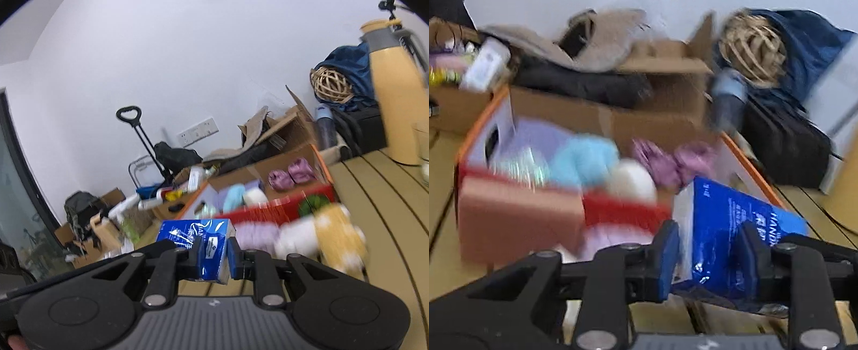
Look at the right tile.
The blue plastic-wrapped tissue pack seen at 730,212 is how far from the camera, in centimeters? 16.0
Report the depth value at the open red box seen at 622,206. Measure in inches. 12.6
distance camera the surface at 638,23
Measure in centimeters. 76.1
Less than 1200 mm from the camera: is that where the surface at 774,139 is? Yes.
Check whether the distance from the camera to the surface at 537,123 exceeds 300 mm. Yes.
